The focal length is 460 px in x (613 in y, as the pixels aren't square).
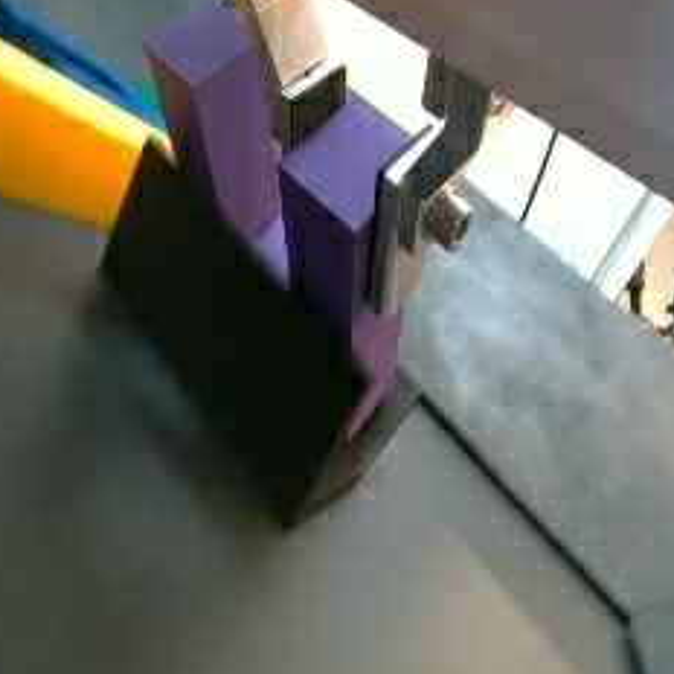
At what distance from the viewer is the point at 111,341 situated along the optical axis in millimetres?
159

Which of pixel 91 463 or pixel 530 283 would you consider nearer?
pixel 91 463

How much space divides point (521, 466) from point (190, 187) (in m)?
0.284

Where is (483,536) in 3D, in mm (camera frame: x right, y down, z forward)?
(82, 84, 257)

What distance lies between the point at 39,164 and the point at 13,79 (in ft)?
0.088

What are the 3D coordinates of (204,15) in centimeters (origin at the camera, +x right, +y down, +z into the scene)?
(-4.6, -8.5, 15.7)

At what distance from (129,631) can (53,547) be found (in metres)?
0.021

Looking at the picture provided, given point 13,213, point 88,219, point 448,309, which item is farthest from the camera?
point 448,309

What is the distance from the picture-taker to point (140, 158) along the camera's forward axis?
0.180m

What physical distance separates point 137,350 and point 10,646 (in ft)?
0.321

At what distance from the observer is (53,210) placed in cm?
19.6

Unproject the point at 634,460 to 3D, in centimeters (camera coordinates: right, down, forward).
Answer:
(22.8, 7.1, 35.3)

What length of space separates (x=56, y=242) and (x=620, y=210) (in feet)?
1.760

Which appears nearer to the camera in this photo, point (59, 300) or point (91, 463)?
point (91, 463)

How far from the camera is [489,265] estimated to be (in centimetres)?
43.1

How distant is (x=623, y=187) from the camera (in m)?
0.509

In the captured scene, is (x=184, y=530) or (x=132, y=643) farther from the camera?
(x=184, y=530)

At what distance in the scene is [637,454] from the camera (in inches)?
14.01

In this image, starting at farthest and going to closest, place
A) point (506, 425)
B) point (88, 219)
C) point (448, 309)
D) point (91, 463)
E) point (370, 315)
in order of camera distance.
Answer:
point (448, 309), point (506, 425), point (88, 219), point (370, 315), point (91, 463)

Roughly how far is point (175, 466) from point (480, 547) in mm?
173

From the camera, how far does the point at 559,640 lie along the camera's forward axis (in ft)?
0.733

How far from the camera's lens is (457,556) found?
216 millimetres

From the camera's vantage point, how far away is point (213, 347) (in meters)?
0.163
